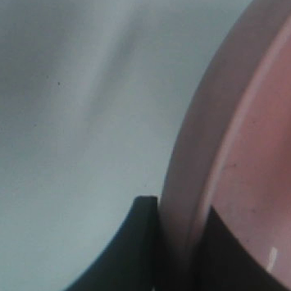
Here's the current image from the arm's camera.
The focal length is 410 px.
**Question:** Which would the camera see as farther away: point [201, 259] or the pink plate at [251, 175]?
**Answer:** the pink plate at [251, 175]

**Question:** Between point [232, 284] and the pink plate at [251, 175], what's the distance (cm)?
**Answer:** roughly 6.1 cm

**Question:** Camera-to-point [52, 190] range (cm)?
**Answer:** roughly 24.1 cm

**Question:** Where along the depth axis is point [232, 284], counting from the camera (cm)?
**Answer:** roughly 7.4 cm

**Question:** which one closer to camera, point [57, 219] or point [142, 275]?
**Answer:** point [142, 275]

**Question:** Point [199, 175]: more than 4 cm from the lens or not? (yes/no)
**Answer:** yes

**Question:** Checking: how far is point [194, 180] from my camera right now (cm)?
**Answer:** roughly 8.7 cm

